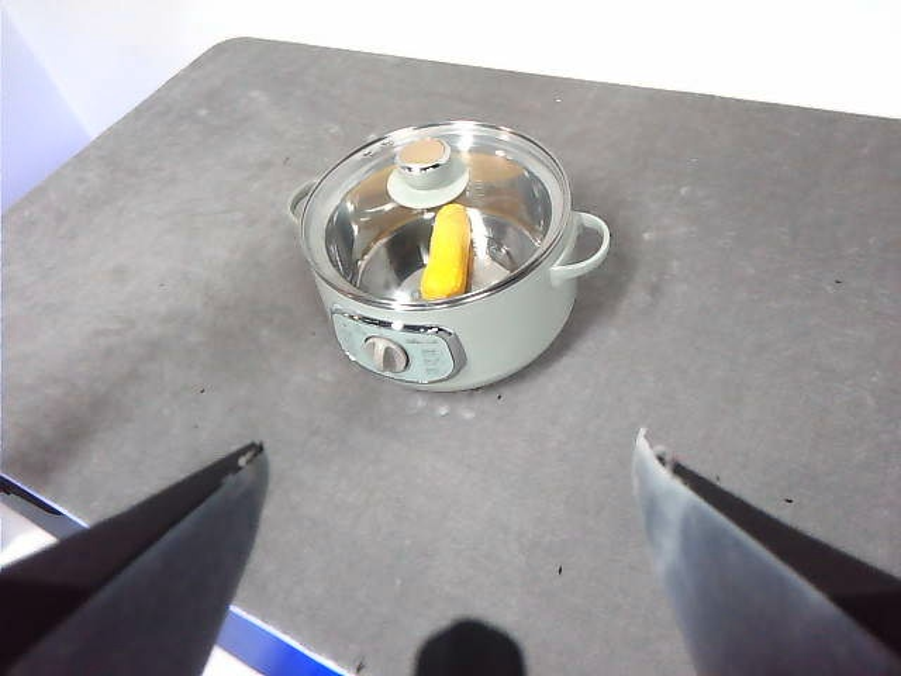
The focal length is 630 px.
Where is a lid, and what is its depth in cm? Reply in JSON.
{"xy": [487, 176], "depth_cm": 60.4}
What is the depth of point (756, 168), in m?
0.720
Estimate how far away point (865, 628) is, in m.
0.072
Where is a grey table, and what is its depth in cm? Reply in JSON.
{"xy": [732, 352], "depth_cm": 58.1}
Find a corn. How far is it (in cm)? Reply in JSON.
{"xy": [446, 249], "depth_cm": 59.9}
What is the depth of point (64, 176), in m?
0.898
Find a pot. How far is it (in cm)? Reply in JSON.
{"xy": [487, 338], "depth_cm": 52.0}
